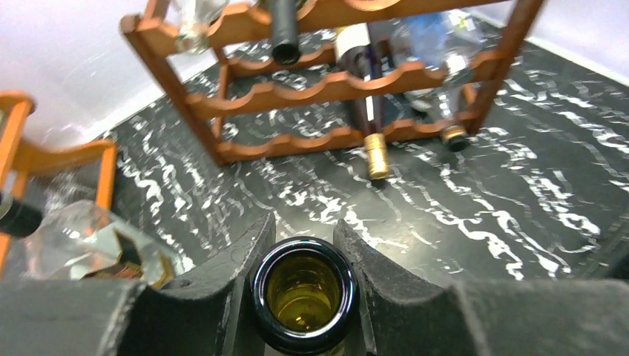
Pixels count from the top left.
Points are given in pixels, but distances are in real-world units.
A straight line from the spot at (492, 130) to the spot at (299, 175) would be 31.8cm long.
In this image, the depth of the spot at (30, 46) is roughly 50.4cm.
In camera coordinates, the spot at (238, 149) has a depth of 52.3cm.
